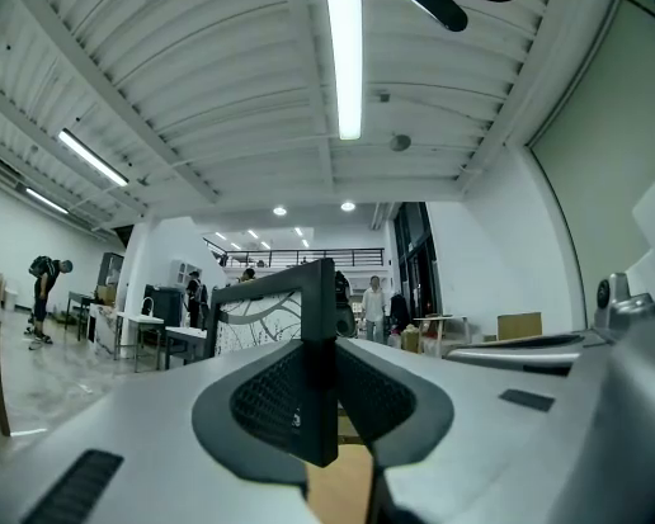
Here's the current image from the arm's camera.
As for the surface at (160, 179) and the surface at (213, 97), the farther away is the surface at (160, 179).
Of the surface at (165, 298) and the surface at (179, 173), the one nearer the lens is the surface at (179, 173).
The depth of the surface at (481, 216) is 2.1 meters.
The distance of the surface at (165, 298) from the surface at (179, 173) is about 2.2 meters.
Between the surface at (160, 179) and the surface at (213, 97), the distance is 1.8 meters.
